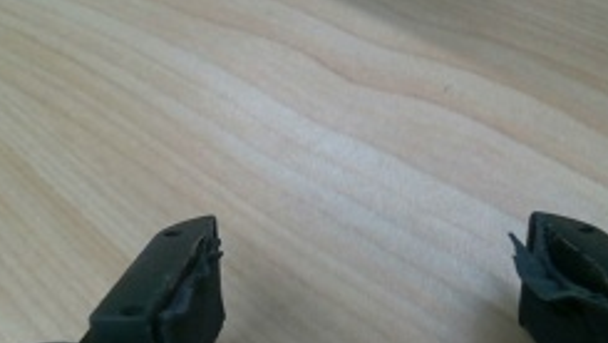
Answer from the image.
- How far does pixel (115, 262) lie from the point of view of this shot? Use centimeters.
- 12.3 centimeters.
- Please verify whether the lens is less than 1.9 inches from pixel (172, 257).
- No.
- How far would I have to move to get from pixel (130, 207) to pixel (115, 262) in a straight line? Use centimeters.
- 1.4 centimeters.
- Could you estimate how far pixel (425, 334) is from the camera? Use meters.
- 0.105 meters.
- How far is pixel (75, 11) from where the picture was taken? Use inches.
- 6.8 inches.
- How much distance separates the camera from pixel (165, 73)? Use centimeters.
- 15.3 centimeters.
